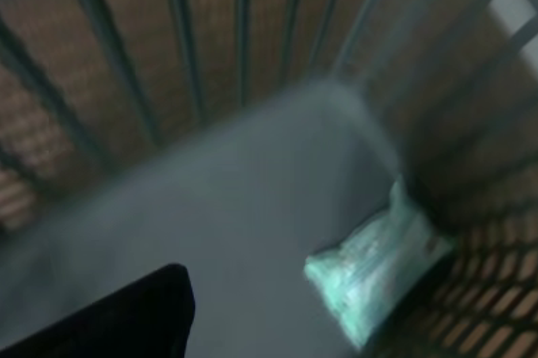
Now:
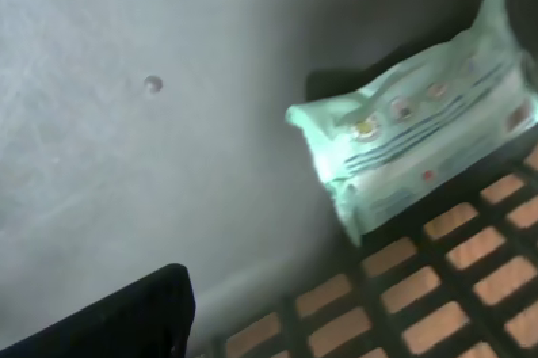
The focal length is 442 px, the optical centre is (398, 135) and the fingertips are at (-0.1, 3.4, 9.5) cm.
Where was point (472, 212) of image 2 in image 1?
[434, 312]
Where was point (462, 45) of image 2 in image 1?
[386, 212]
